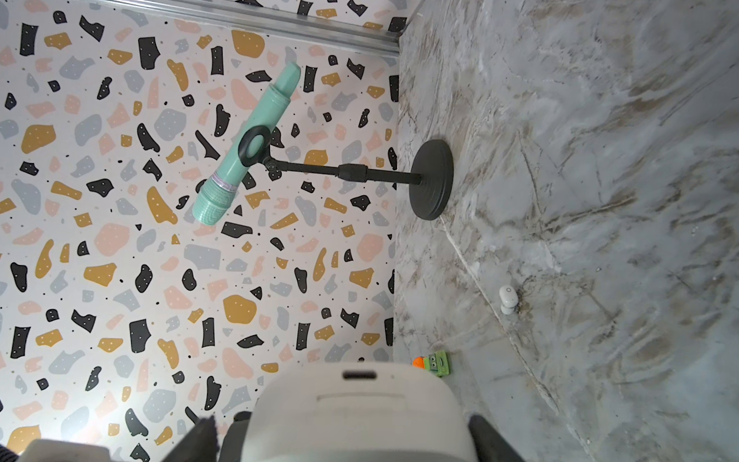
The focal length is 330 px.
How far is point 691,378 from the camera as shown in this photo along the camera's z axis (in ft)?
0.712

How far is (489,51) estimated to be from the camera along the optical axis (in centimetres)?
42.3

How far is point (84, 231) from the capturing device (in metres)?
0.574

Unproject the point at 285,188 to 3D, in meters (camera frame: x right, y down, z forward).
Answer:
(-0.178, -0.082, 0.685)

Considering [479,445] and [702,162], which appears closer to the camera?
[479,445]

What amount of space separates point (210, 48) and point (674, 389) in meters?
0.796

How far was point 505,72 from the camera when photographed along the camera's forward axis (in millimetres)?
392

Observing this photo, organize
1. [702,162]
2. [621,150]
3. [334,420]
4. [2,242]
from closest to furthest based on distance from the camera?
[334,420] → [702,162] → [621,150] → [2,242]

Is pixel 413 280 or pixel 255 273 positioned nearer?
pixel 413 280

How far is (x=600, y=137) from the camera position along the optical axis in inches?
11.17

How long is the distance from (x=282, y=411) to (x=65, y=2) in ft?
2.817

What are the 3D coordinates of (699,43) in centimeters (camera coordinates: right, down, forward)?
(20.1, -10.8, 22.8)

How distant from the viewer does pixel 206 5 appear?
632mm

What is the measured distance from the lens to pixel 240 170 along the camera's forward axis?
436 millimetres

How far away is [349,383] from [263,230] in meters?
0.625

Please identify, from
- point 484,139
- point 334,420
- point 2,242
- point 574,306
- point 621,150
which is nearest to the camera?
point 334,420

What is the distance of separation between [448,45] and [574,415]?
0.464 metres

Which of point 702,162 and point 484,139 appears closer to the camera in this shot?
point 702,162

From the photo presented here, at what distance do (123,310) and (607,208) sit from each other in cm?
73.1

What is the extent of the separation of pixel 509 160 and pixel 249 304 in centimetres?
52.1

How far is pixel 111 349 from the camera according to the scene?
0.573 m

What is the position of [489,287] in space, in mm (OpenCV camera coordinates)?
(135, 61, 396)

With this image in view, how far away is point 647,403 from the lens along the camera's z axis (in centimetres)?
23.8
